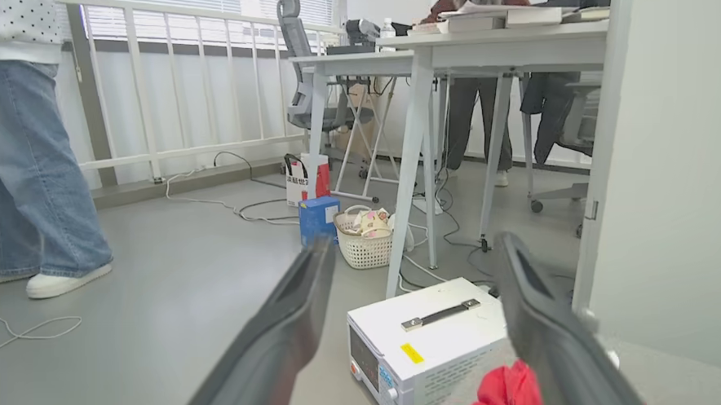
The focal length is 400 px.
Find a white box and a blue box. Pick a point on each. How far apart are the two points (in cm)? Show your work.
White box: at (411, 364), depth ≈ 67.0 cm
Blue box: at (317, 209), depth ≈ 146.1 cm
Offset in the image plane ≈ 42.3 cm
Depth offset = 146.1 - 67.0 = 79.1 cm
Distance = √(offset in the image plane² + depth offset²) = √(42.3² + 79.1²) = 89.7 cm
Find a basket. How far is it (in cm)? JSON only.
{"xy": [364, 250], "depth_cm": 131.7}
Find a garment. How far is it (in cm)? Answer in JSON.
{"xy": [19, 182], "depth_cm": 106.1}
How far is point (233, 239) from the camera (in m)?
1.64
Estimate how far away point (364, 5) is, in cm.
275.7
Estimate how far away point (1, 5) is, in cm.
85.0
